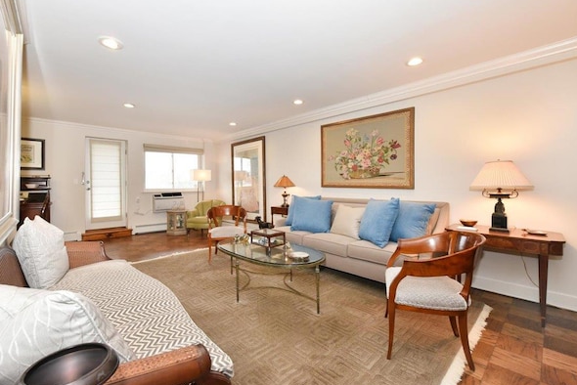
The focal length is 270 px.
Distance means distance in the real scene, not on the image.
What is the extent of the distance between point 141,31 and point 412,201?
3334 mm

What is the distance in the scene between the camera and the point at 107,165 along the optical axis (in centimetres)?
564

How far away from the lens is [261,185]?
18.3 ft

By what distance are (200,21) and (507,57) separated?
282 cm

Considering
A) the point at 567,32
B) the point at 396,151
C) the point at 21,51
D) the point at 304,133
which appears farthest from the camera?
the point at 304,133

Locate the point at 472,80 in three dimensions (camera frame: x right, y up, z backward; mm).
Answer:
(1959, 1192, -2890)

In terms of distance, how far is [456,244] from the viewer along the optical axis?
6.91 feet

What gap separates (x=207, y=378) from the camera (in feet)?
3.11

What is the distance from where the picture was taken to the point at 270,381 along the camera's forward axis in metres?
1.56

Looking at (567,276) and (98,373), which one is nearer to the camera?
(98,373)

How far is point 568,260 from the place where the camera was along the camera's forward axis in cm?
250

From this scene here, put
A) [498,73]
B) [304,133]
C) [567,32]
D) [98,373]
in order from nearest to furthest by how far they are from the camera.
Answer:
[98,373] < [567,32] < [498,73] < [304,133]

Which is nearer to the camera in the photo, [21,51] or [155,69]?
[21,51]

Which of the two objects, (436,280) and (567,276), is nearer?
(436,280)

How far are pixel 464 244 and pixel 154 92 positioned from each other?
377cm

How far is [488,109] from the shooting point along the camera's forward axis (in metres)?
2.88

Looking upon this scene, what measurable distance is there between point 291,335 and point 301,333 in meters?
0.08

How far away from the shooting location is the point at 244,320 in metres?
2.23

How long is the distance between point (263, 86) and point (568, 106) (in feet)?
9.82

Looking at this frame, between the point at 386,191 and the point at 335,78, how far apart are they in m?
1.65

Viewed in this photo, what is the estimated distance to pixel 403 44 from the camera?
235 cm

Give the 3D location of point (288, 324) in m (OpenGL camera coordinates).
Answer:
(-0.01, -1.07, -2.16)

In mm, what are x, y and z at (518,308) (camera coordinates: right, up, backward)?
(2126, -1072, -2525)
